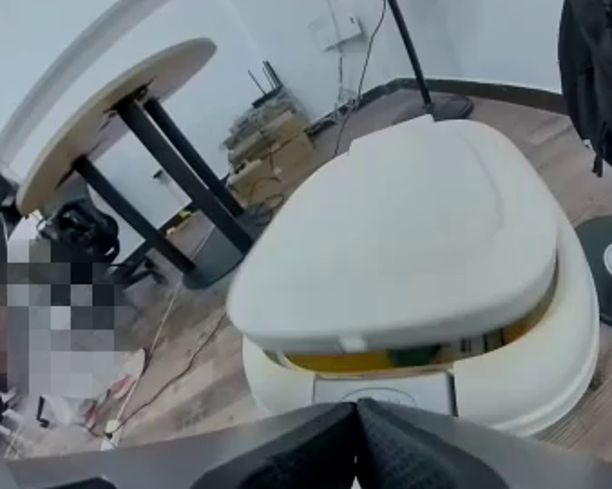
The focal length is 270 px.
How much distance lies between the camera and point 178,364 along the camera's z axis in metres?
1.01

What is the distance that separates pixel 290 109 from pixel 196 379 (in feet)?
6.03

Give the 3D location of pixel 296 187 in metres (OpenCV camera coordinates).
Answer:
(-0.062, -0.335, 1.625)

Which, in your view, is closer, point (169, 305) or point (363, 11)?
point (169, 305)

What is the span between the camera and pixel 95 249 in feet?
5.28

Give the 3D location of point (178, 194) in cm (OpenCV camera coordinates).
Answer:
(-112.4, -44.3, 237.8)

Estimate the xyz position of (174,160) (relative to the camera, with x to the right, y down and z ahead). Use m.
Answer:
(-0.534, -0.342, 1.080)

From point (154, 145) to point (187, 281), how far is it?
2.429ft

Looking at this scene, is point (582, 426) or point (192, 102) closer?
point (582, 426)

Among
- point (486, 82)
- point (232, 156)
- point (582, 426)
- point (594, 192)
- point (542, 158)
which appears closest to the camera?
point (582, 426)

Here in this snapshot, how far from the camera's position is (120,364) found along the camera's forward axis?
1305mm

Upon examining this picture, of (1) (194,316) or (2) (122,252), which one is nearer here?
(1) (194,316)

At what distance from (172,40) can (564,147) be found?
8.165ft

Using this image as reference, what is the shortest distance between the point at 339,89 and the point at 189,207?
1.63 m

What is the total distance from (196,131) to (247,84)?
1.770 feet

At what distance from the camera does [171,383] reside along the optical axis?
0.96 metres

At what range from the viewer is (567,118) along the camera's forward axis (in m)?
0.80

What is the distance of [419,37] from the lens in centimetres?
145.3

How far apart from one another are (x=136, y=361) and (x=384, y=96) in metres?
2.49

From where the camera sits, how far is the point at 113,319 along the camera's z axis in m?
1.65

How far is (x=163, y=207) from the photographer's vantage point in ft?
7.88

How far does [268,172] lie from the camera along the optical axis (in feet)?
6.41

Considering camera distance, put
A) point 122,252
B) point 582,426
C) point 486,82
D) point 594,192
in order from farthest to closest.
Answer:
point 122,252 → point 486,82 → point 594,192 → point 582,426
